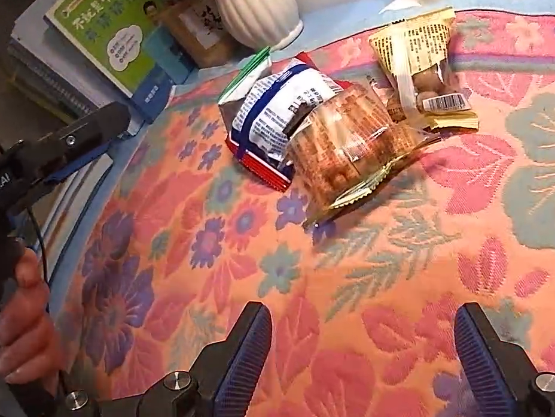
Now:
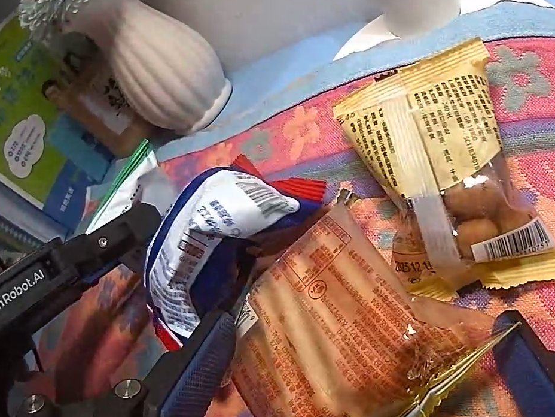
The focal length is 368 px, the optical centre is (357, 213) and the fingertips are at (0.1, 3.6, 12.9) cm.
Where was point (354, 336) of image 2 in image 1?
[359, 127]
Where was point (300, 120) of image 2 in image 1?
[349, 45]
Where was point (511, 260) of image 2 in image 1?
[443, 113]
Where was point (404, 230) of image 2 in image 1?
[392, 93]
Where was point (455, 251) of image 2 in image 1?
[414, 104]
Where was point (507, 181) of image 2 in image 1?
[446, 74]
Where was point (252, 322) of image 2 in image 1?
[307, 124]
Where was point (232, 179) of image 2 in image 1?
[306, 71]
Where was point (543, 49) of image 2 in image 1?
[494, 17]
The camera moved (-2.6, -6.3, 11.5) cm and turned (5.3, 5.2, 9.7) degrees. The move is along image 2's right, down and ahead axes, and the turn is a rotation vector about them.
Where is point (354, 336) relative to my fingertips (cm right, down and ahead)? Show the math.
In image 1: (359, 127)
Lens distortion: small
With the camera's turn undone = (359, 127) rotated by (-5.3, -5.2, -9.7) degrees = (314, 165)
Disparity in y = 165 - 336 = -171 px
Pixels from centre = 165 - 213 = -48 px
Depth = (focal length * move down - pixels from centre * move ahead) / disparity = (368 * (-6.3) - (-48) * 11.5) / (-171) = (-2318.4 - (-552)) / (-171) = -1766.4 / (-171) = 10.3 cm
Right of the camera = (x - centre x) * depth / focal length = (354 - 357) * 10.3 / 368 = -0.1 cm
Down from the camera = (y - centre y) * depth / focal length = (336 - 213) * 10.3 / 368 = 3.4 cm
Offset = (right, down, depth) - fingertips = (-0.1, 3.4, 10.3) - (0.1, 3.6, 12.9) = (-0.2, -0.2, -2.6) cm
Is that point where the fingertips would close? yes
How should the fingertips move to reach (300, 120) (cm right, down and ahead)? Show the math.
In image 1: (349, 45)
Lens distortion: too large to triangulate
Depth by eye ≈ 19.6 cm
Right of the camera ≈ -3.1 cm
Down from the camera ≈ -5.1 cm
Offset = (right, down, depth) - fingertips = (-3.1, -5.1, 19.6) - (0.1, 3.6, 12.9) = (-3.2, -8.7, 6.7) cm
Is that point where the fingertips would close? no
